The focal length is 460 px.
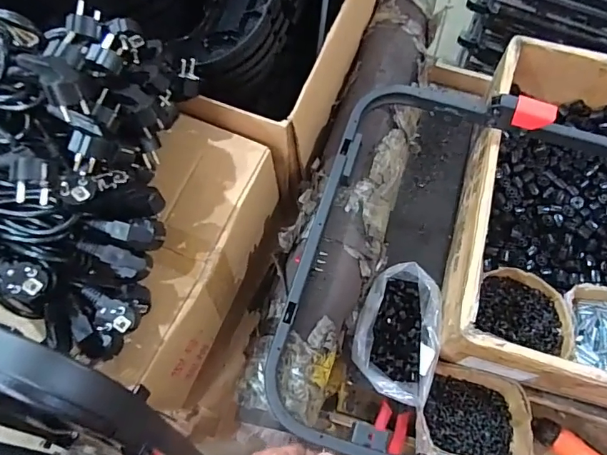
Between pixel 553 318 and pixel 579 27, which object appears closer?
pixel 553 318

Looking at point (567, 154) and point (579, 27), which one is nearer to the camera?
point (567, 154)

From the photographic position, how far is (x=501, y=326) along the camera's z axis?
0.688 meters

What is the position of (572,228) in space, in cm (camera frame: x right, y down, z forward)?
(46.5, 0.2, 76.0)

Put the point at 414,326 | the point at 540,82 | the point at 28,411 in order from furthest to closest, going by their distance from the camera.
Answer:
1. the point at 540,82
2. the point at 414,326
3. the point at 28,411

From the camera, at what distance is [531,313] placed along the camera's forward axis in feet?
2.251

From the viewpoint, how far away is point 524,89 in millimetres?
803

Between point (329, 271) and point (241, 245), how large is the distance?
0.122 meters

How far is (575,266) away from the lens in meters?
0.744

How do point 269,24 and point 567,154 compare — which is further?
point 567,154

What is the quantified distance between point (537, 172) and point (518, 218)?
0.303ft

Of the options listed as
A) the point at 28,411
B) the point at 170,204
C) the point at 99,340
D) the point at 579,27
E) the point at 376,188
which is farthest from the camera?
the point at 579,27

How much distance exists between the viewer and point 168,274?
21.48 inches

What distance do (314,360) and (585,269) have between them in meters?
0.504

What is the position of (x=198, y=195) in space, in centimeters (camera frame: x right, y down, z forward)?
(-12.7, -3.9, 58.1)

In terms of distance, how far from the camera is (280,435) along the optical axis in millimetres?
542

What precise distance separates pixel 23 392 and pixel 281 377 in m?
0.254

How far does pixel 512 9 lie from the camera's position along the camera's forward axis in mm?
1368

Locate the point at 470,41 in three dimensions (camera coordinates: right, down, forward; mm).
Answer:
(541, -601, 1462)

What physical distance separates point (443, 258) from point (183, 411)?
0.493 m

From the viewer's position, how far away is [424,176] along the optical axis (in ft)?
2.844

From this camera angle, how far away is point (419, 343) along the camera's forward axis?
27.39 inches

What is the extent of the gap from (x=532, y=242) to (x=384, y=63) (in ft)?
1.286
